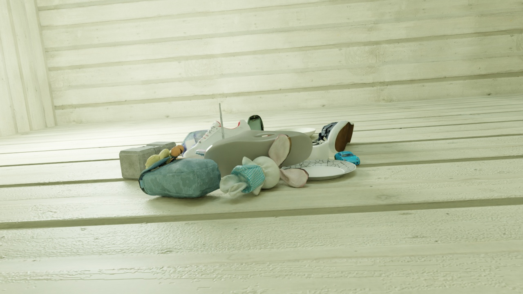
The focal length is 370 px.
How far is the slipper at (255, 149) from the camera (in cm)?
92.4
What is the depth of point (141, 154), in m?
1.00
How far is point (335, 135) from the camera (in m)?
1.20
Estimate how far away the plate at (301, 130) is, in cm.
156.0
